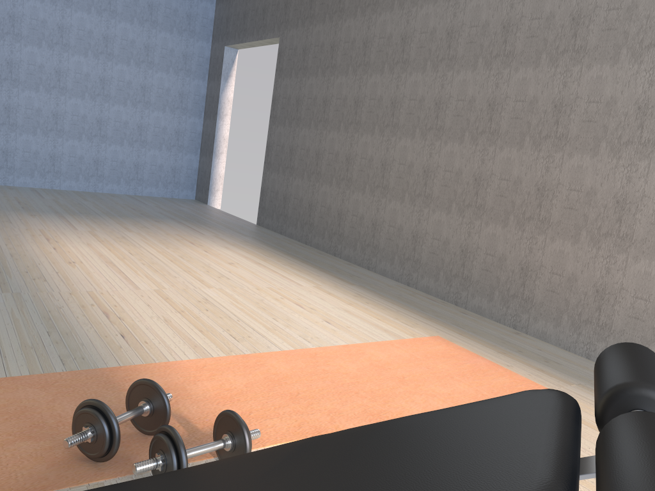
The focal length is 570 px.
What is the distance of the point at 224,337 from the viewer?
8.80 ft

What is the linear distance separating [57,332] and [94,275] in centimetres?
100

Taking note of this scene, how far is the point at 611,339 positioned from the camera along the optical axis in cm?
307

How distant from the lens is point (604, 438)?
49cm

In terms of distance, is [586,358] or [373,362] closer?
[373,362]

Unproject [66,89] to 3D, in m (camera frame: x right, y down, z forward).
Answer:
(-3.11, -1.86, 6.76)

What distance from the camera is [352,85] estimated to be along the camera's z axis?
5.02 meters

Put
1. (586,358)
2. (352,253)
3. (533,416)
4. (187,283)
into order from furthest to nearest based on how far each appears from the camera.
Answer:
(352,253)
(187,283)
(586,358)
(533,416)

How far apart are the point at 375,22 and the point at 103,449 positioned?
13.8 ft

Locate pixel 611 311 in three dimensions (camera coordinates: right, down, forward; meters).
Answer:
(1.54, 0.36, 3.08)

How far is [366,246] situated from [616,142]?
7.23ft

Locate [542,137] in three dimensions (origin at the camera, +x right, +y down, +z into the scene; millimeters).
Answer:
(1308, -659, 3448)

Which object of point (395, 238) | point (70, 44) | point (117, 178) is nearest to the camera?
point (395, 238)

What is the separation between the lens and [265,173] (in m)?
6.30

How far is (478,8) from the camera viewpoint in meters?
3.88

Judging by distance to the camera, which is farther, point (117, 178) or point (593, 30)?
point (117, 178)

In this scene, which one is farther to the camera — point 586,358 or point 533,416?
point 586,358

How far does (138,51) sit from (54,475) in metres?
6.62

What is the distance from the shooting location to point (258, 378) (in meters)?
2.27

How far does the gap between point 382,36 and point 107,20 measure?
3.90 meters

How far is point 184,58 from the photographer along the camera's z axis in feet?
24.5

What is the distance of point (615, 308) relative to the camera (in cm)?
306

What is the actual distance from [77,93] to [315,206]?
3.53m
